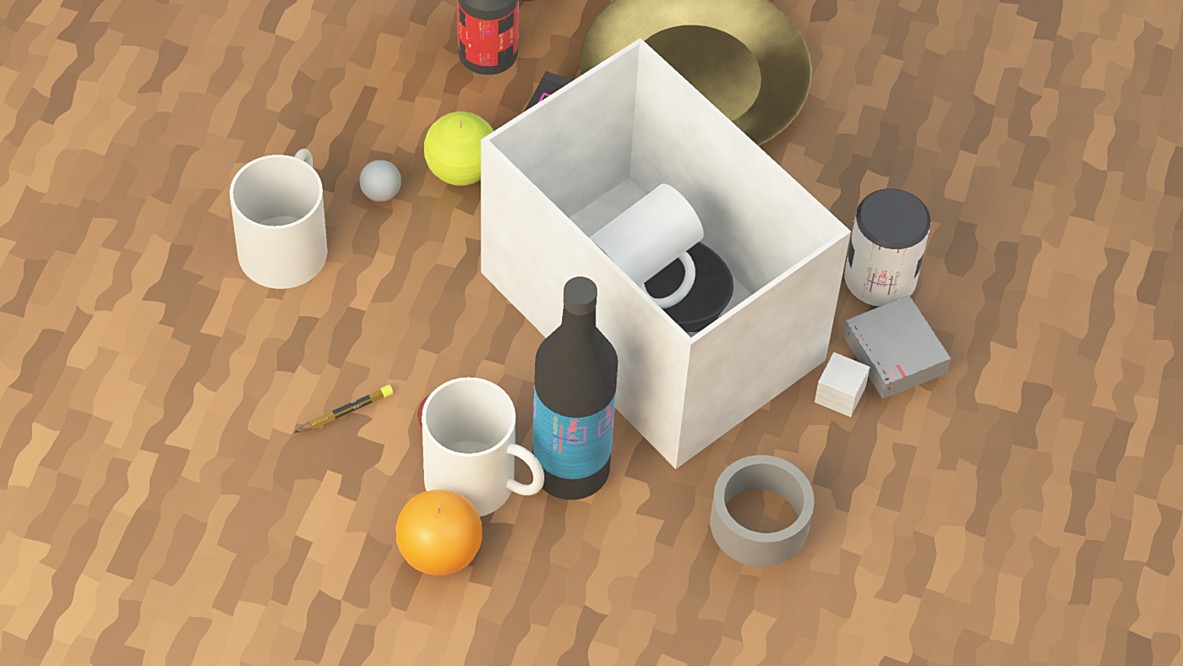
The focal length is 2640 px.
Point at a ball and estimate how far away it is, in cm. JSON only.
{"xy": [380, 181], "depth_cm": 270.4}
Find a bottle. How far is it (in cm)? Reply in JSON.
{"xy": [575, 398], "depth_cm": 239.5}
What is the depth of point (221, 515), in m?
2.52
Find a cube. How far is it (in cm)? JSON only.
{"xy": [842, 384], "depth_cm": 258.6}
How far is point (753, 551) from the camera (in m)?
2.49
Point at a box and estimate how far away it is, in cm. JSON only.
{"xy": [896, 346], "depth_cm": 262.4}
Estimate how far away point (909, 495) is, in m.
2.56
